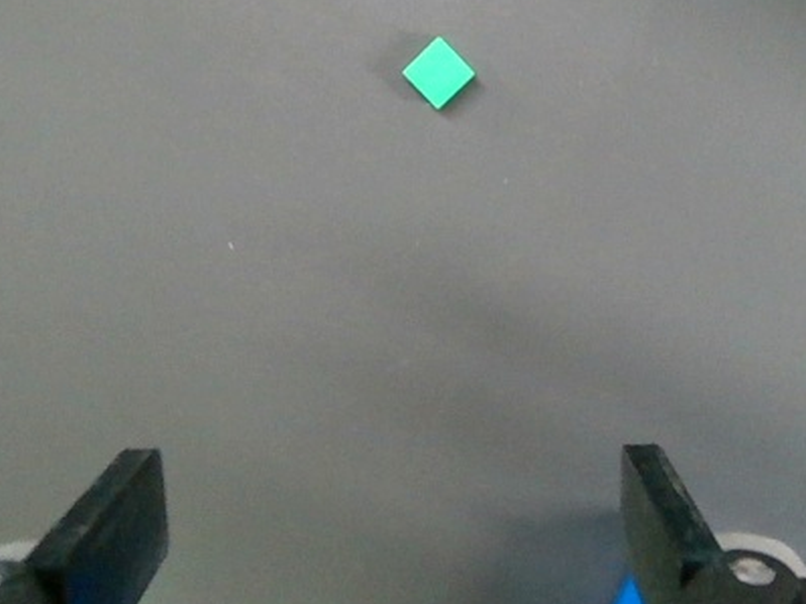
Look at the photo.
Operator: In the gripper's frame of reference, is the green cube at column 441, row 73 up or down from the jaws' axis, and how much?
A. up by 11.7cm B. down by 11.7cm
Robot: A
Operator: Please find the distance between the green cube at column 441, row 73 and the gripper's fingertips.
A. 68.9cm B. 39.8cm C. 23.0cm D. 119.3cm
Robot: B
